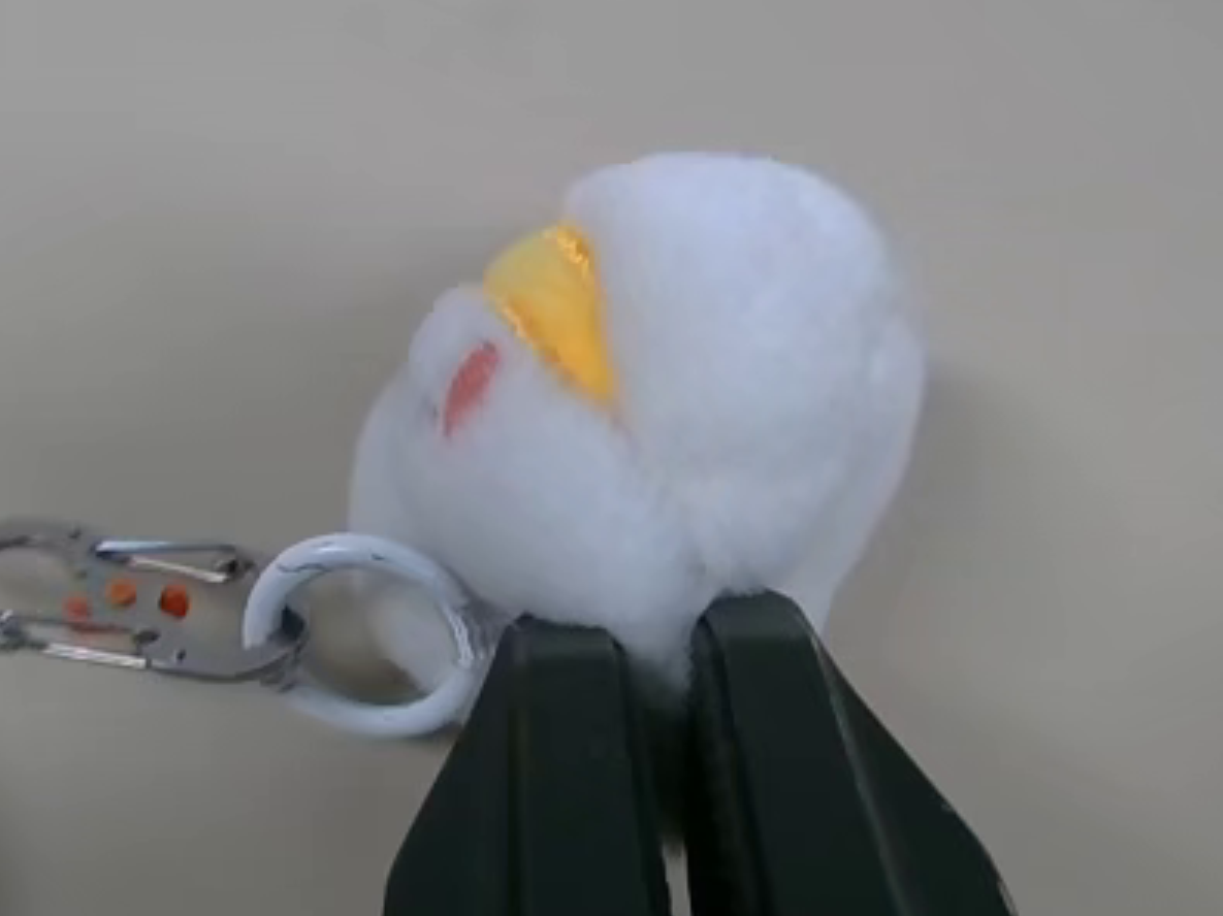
Query: Could you tell me whether the small white plush charm would fit into a gap 2 centimeters wide? (Y/N)
Result: N
Query: What's the depth to the small white plush charm (cm)?
Result: About 9.0 centimeters
